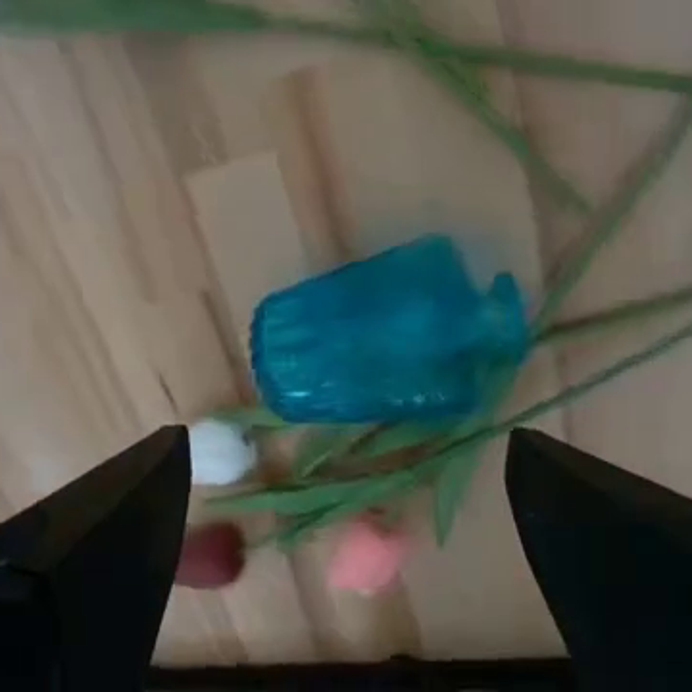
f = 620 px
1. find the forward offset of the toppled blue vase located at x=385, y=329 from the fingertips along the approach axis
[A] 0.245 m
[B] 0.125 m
[B] 0.125 m
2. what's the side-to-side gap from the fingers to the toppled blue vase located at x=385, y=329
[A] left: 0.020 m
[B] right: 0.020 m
[B] right: 0.020 m
